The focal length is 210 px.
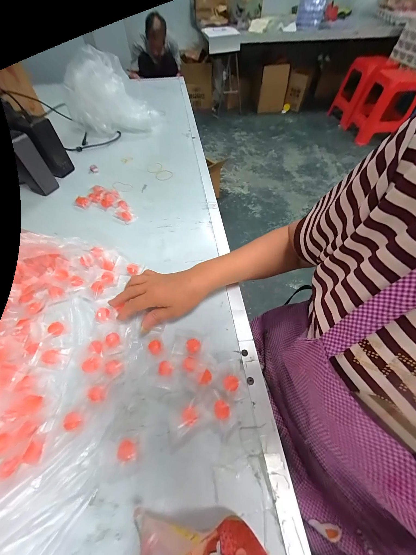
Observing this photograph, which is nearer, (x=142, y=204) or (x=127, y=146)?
(x=142, y=204)

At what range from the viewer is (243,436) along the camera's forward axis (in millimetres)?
268

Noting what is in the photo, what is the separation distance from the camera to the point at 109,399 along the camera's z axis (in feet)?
0.95

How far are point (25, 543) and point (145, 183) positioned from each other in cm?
64.2

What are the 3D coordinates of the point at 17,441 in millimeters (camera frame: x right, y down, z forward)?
(-225, 193, 251)

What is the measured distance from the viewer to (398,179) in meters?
0.17

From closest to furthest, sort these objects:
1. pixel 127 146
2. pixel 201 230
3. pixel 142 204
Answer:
pixel 201 230 → pixel 142 204 → pixel 127 146

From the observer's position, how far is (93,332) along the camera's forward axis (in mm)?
345

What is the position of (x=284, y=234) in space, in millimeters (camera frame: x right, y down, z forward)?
(134, -74, 370)

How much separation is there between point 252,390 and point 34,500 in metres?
0.27

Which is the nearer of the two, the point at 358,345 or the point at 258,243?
the point at 358,345

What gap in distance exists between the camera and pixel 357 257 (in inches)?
8.26

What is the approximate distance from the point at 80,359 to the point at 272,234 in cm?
36.4

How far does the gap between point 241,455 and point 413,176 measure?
326 mm

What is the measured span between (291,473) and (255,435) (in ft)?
0.32

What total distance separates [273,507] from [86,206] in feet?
2.07

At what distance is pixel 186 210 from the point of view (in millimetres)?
519

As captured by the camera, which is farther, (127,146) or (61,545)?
(127,146)

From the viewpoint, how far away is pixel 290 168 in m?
2.02

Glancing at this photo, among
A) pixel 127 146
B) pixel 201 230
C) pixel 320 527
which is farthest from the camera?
pixel 127 146

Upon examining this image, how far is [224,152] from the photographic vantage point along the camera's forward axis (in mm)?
2441

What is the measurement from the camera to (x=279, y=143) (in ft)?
7.98

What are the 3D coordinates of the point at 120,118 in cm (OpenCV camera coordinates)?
(-29.6, -54.0, 71.9)
